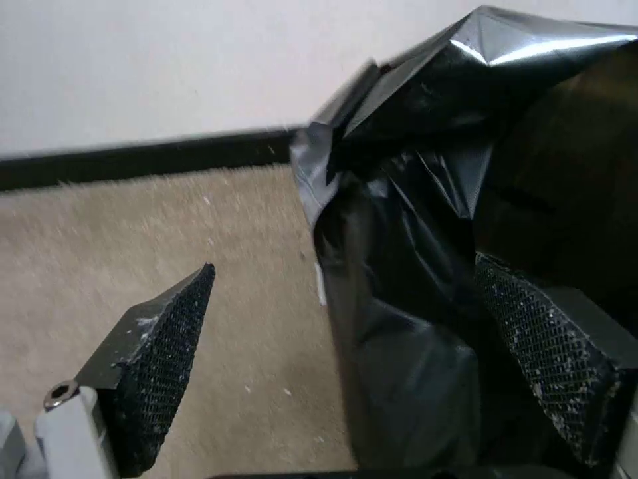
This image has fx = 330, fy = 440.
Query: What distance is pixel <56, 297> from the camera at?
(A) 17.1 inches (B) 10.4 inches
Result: A
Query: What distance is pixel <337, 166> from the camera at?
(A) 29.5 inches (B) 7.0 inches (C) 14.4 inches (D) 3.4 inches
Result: B
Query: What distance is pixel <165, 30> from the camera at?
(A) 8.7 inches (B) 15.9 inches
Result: B
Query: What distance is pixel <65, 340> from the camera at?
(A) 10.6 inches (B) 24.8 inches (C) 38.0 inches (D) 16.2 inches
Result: D
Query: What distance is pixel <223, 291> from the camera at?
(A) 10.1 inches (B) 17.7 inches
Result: B
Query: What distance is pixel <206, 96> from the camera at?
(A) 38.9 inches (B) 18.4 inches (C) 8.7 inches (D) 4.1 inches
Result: B
